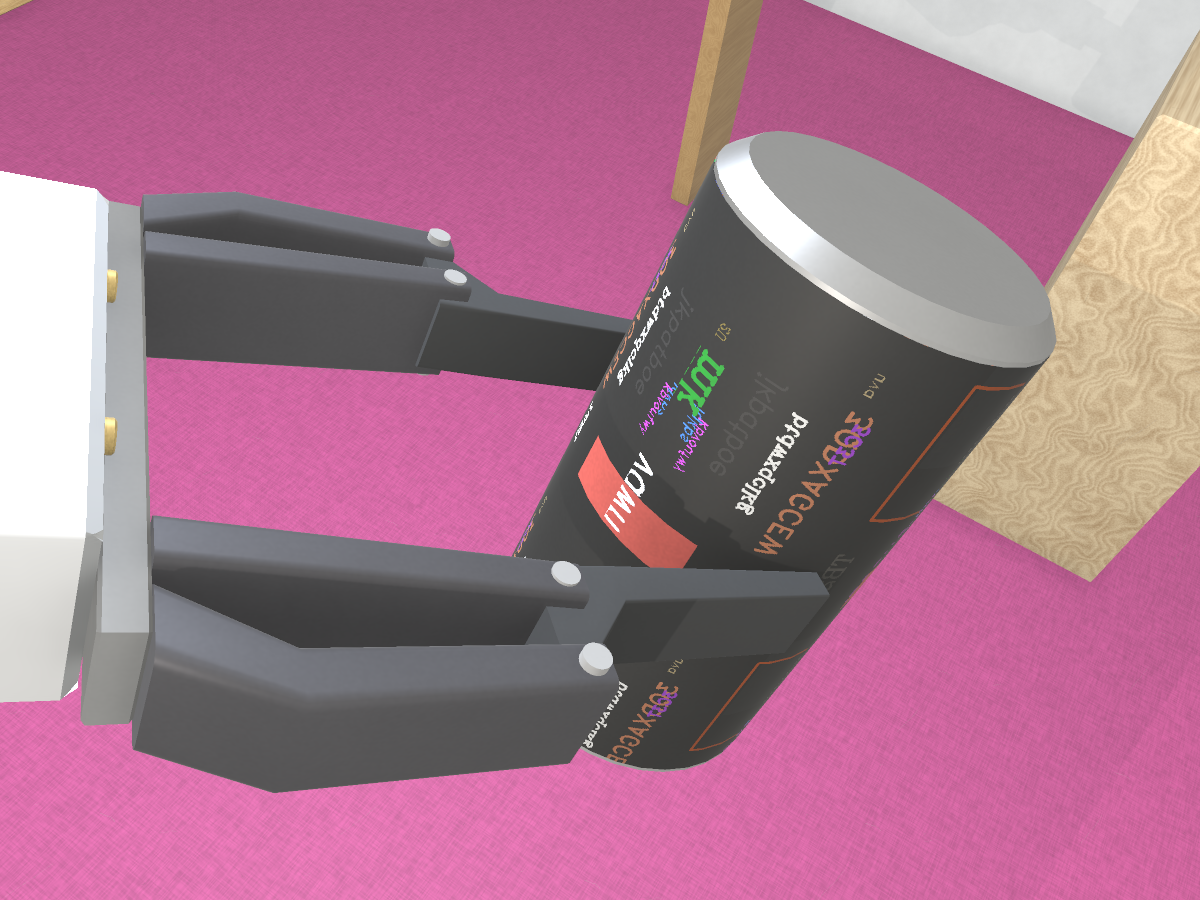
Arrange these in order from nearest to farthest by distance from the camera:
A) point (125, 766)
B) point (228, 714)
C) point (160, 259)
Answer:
point (228, 714), point (160, 259), point (125, 766)

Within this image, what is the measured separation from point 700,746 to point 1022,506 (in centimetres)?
139.2

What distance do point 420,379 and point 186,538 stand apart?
1.50 m

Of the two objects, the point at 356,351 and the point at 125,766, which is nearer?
the point at 356,351

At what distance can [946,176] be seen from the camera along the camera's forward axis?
82.13 inches

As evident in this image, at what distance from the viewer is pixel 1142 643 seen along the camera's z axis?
145.1cm

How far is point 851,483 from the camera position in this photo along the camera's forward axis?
16.9cm

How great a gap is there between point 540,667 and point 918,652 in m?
1.36

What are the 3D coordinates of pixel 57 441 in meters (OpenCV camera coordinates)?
(-0.066, -0.001, 0.126)

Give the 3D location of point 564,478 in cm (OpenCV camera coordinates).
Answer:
(-0.7, 0.6, 20.6)

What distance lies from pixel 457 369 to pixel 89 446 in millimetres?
92

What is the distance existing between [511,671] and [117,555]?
5.1 cm

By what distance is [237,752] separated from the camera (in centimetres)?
12.6

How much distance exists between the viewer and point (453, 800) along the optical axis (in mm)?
1217

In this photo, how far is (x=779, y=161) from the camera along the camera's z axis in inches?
6.84

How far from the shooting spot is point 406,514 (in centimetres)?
145.5

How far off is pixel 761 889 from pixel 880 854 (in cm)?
15.6

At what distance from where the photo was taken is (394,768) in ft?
0.45

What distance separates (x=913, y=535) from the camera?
1525mm

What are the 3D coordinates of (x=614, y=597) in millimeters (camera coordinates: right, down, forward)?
(2, 22, 157)

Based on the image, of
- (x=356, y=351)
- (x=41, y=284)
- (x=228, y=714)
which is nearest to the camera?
(x=228, y=714)

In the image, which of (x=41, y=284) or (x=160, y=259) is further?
(x=160, y=259)
